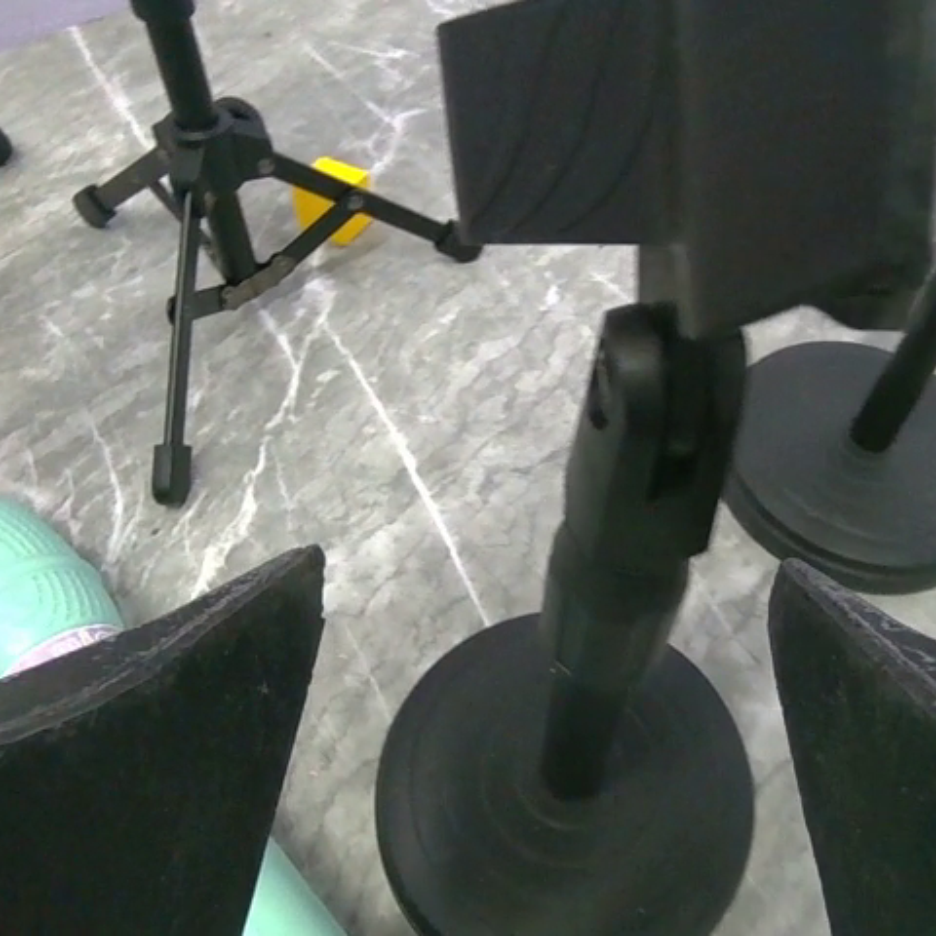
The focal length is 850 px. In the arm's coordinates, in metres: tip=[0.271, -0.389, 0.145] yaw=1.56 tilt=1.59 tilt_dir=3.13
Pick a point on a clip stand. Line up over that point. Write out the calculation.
Clip stand: at (566, 780)
Where the gripper would land: (544, 572)
Gap right in the picture ≈ 0.012 m
Gap up in the picture ≈ 0.000 m
Picture right, in the arm's axes = (cos(yaw), sin(yaw)) = (cos(1.56), sin(1.56)) = (0.011, 1.000)
Picture up, in the arm's axes = (-sin(yaw), cos(yaw)) = (-1.000, 0.011)
Move = gap right · picture right + gap up · picture up = 0.012 · (0.011, 1.000) + 0.000 · (-1.000, 0.011) = (0.000, 0.012) m
Goal = tip + move = (0.271, -0.389) + (0.000, 0.012) = (0.271, -0.377) m
Distance to move = √(0.000² + 0.012²) = 0.012 m
Lined up to begin with (within 0.02 m)? 0.012 < 0.02, so yes
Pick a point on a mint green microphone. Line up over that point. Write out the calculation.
Mint green microphone: at (10, 599)
Where the gripper would land: (544, 572)
Gap right in the picture ≈ -0.141 m
Gap up in the picture ≈ 0.036 m (as if seen from straight overhead; perspective puts the point's pixel below the landing spot)
Picture right, in the arm's axes = (cos(yaw), sin(yaw)) = (cos(1.56), sin(1.56)) = (0.011, 1.000)
Picture up, in the arm's axes = (-sin(yaw), cos(yaw)) = (-1.000, 0.011)
Move = gap right · picture right + gap up · picture up = -0.141 · (0.011, 1.000) + 0.036 · (-1.000, 0.011) = (-0.038, -0.141) m
Goal = tip + move = (0.271, -0.389) + (-0.038, -0.141) = (0.233, -0.530) m
Distance to move = √((-0.038)² + (-0.141)²) = 0.146 m
Lined up to begin with (within 0.02 m)? 0.146 ≥ 0.02, so no
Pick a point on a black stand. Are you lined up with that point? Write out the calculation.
Black stand: at (211, 155)
Where the gripper would land: (544, 572)
Gap right in the picture ≈ -0.120 m
Gap up in the picture ≈ 0.187 m
Picture right, in the arm's axes = (cos(yaw), sin(yaw)) = (cos(1.56), sin(1.56)) = (0.011, 1.000)
Picture up, in the arm's axes = (-sin(yaw), cos(yaw)) = (-1.000, 0.011)
Move = gap right · picture right + gap up · picture up = -0.120 · (0.011, 1.000) + 0.187 · (-1.000, 0.011) = (-0.188, -0.118) m
Goal = tip + move = (0.271, -0.389) + (-0.188, -0.118) = (0.083, -0.507) m
Distance to move = √((-0.188)² + (-0.118)²) = 0.222 m
Lined up (within 0.02 m)? 0.222 ≥ 0.02, so no
